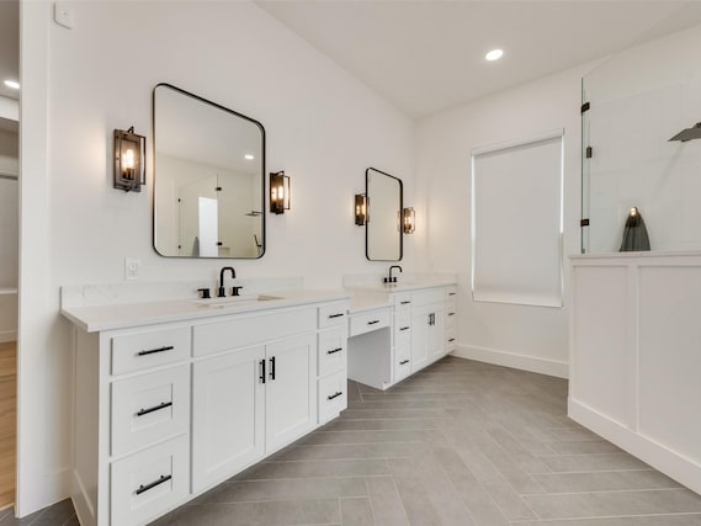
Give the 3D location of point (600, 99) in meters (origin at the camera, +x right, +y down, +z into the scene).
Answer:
(2.23, -1.47, 2.89)

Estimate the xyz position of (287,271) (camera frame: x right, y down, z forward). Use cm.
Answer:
(-53, 7, 256)

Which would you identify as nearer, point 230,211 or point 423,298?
point 230,211

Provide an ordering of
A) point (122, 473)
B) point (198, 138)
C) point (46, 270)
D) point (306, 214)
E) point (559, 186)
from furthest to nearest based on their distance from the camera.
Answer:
1. point (559, 186)
2. point (306, 214)
3. point (198, 138)
4. point (46, 270)
5. point (122, 473)

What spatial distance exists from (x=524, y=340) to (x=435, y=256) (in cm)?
139

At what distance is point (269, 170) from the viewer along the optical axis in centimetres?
244

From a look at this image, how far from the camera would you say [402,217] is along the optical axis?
406 centimetres

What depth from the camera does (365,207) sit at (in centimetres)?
340

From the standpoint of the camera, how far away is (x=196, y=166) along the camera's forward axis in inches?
78.3

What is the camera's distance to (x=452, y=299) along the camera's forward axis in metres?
3.81

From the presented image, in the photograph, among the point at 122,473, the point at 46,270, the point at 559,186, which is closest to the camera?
the point at 122,473

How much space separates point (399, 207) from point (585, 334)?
2.37 metres

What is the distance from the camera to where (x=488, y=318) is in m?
3.75

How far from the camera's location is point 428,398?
268 centimetres

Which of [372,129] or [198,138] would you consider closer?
[198,138]

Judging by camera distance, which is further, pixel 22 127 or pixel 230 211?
pixel 230 211

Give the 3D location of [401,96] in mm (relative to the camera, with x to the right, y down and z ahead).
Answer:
(593, -1997, 3745)

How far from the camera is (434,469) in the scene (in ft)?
5.78

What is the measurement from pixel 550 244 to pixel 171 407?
3.66 metres

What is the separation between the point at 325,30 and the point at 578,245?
3.13 m

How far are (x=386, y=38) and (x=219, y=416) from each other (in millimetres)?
3147

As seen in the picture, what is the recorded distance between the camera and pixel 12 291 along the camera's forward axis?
3.94 m

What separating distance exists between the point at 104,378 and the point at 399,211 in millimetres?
3500
